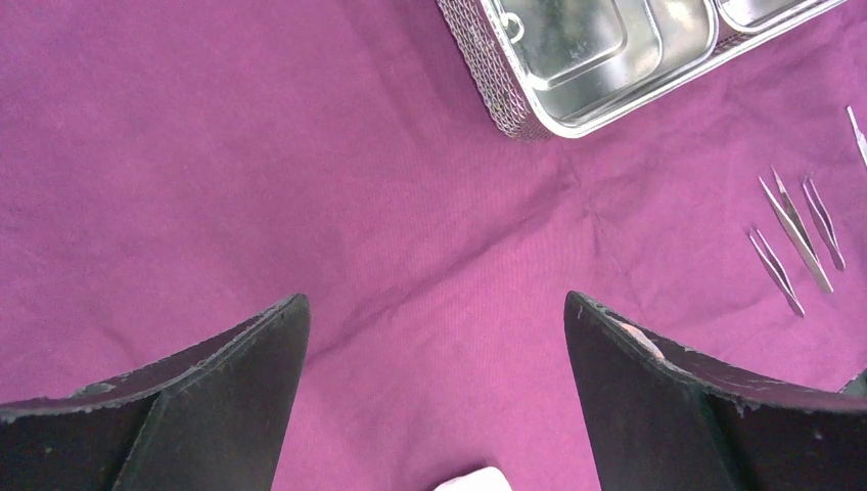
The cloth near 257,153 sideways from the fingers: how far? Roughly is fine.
Roughly 11 centimeters to the left for the cloth near 257,153.
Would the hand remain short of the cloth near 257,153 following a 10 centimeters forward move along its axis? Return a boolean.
True
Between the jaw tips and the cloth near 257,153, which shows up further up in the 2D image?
The cloth near 257,153 is further up in the 2D image.
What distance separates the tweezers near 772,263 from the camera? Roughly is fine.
Depth: 38 centimeters.
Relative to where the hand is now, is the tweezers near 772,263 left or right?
From what I can see, right.
